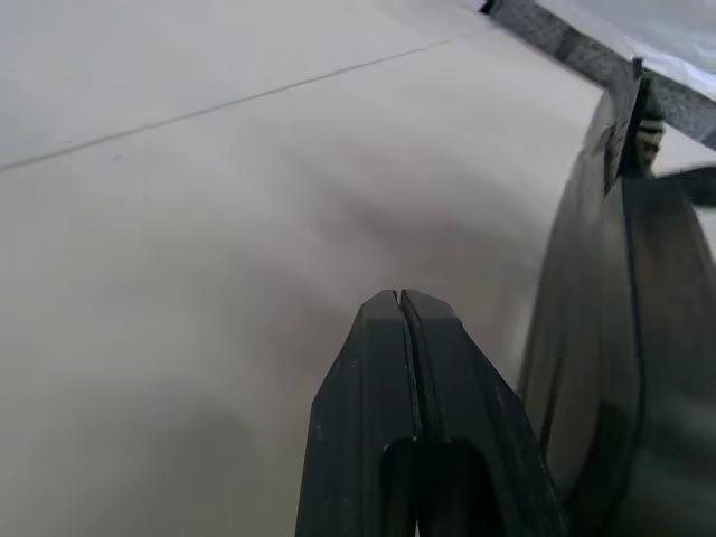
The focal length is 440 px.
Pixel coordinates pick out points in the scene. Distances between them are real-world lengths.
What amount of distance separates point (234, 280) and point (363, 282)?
0.047 metres

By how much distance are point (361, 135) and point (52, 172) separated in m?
0.146

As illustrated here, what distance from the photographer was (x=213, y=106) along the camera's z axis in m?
0.211

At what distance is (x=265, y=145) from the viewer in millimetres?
202

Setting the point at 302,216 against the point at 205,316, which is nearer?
the point at 205,316

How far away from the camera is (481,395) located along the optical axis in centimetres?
6.3

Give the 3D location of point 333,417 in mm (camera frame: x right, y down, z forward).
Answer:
(-3, 21, 62)

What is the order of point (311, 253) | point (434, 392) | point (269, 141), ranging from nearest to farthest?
1. point (434, 392)
2. point (311, 253)
3. point (269, 141)

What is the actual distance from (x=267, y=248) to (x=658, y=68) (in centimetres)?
63.1

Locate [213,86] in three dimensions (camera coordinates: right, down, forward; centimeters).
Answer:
(-7.4, -9.3, 22.3)

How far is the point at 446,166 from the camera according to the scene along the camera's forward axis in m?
0.256

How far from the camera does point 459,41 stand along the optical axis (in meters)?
0.461

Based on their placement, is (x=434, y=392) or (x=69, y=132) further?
(x=69, y=132)

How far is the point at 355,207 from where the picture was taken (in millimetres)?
192

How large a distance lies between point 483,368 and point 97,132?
0.584 ft

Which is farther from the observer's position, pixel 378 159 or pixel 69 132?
pixel 378 159

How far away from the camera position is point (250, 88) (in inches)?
9.21

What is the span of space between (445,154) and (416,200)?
0.214 ft

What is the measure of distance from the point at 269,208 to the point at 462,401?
0.425 ft

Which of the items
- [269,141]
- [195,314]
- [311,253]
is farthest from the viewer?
[269,141]

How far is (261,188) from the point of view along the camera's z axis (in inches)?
7.09

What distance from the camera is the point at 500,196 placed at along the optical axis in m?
0.256

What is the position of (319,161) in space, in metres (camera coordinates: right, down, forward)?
(-0.018, -0.051, 0.208)
